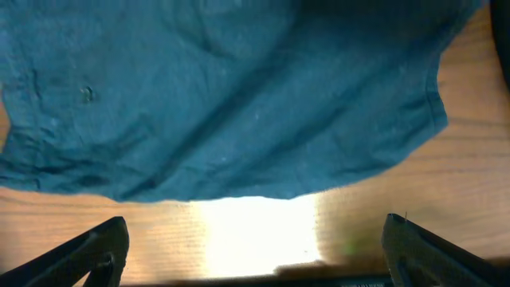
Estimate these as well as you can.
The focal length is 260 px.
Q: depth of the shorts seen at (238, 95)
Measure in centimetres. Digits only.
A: 24.9
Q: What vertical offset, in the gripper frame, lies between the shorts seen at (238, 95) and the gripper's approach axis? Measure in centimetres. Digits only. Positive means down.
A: -0.9
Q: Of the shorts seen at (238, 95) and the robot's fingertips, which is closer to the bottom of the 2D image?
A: the robot's fingertips
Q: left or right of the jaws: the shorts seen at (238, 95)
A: left
